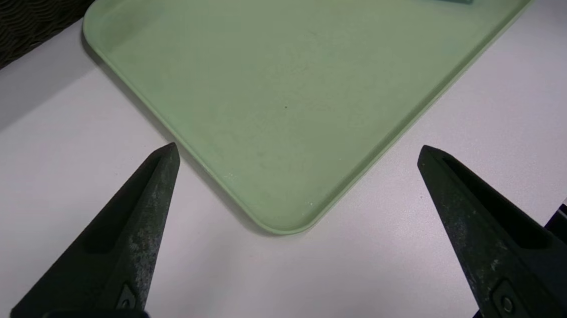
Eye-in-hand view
what is distance of the point at <80, 111> to the camera Answer: 26.5 cm.
How far off is the tray seen at <298, 109> from whoever took this picture? Answer: 28.3 cm.
Depth to the point at <440, 85>, please. Answer: 30.5 cm.
